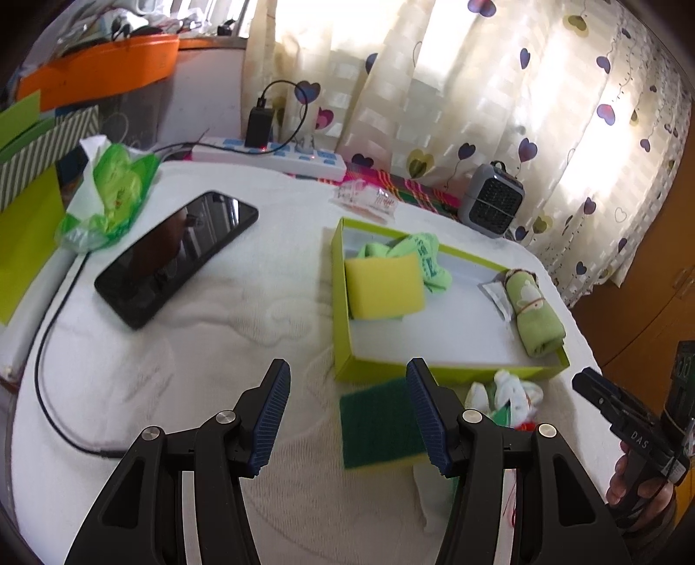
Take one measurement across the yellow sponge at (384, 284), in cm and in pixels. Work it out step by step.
True size ≈ 4.5 cm
Opposite edges: (382, 257), (388, 317)
Size in the image = √((388 − 382)² + (317 − 257)²) = 60 px
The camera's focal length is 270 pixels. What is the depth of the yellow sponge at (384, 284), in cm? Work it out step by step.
Distance from the camera = focal length × true size / size in the image = 270 × 4.5 / 60 = 20.2 cm
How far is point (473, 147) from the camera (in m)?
0.45
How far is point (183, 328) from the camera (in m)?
0.16
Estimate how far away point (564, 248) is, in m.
0.74
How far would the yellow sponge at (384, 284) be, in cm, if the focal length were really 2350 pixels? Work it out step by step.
Distance from the camera = focal length × true size / size in the image = 2350 × 4.5 / 60 = 176.2 cm
